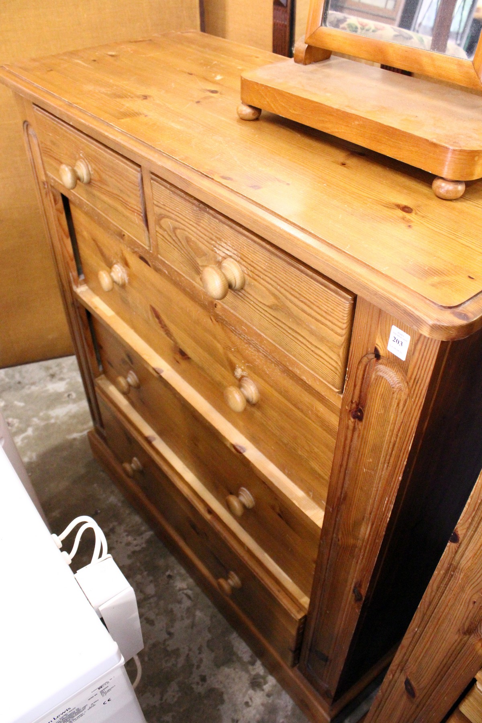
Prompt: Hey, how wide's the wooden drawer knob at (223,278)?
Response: ~0.04 meters

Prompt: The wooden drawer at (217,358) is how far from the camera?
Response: ~1.45 meters

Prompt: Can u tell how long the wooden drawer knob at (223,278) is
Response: ~0.06 meters

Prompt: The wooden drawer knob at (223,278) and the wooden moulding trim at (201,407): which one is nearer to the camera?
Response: the wooden drawer knob

